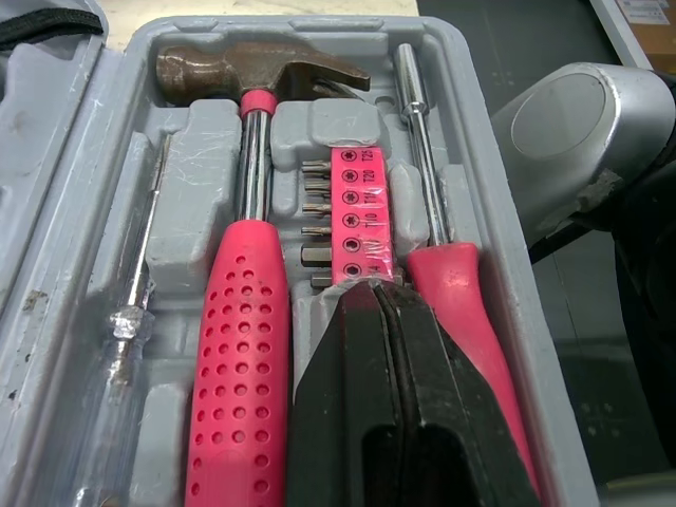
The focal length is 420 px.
<question>Is point (247, 94) nearer to the point the photo was taken from than point (27, 301)? Format: JSON</question>
<answer>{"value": false}</answer>
<question>Is point (333, 51) nearer to the point the photo was taken from than point (481, 299)? Format: JSON</question>
<answer>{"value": false}</answer>
<question>Is point (336, 56) nearer to the point the photo was taken from than point (289, 314)? Format: JSON</question>
<answer>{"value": false}</answer>
<question>I need the actual distance from point (289, 314) to point (333, 51), not the on-screen one. Use centimeters. Format: JSON</question>
<answer>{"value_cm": 10}</answer>
